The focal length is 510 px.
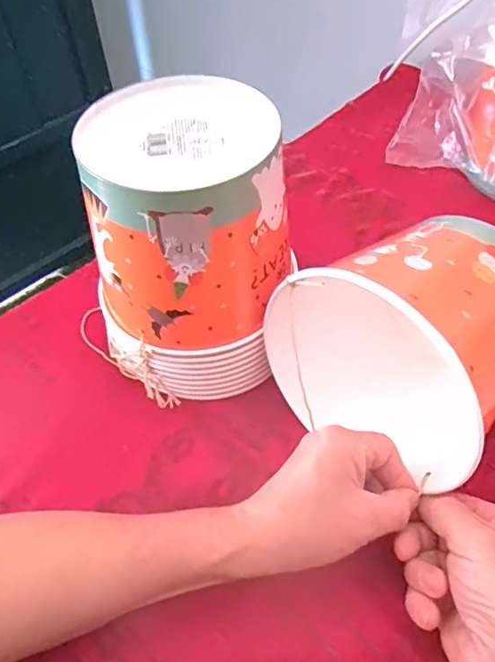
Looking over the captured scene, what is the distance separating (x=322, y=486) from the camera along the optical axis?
287mm

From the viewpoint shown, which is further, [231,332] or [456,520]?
[231,332]

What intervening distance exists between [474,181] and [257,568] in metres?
0.497

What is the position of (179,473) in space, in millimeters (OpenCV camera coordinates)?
(-53, 109, 390)

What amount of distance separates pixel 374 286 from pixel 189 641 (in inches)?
9.46

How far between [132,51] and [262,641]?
1419 mm

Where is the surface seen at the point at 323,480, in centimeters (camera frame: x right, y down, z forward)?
(4.3, 8.4, 28.9)

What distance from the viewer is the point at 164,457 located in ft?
1.311

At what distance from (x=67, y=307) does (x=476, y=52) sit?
0.465 m

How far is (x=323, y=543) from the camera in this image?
0.924ft

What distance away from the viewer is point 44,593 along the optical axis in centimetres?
27.7

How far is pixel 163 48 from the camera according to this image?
4.012ft

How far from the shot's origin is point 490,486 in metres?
0.366

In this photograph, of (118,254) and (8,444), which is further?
(8,444)

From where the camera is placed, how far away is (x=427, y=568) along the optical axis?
0.977 feet

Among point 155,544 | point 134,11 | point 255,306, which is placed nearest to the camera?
point 155,544

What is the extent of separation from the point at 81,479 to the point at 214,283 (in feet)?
0.611

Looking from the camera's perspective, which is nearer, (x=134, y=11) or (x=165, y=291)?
(x=165, y=291)

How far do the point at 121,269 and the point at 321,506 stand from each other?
0.197 m

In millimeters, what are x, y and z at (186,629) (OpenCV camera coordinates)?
(-38, 185, 315)

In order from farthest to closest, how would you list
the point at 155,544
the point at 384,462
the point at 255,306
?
the point at 255,306 → the point at 384,462 → the point at 155,544

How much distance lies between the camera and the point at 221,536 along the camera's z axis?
285mm

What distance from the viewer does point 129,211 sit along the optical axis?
30.2 cm
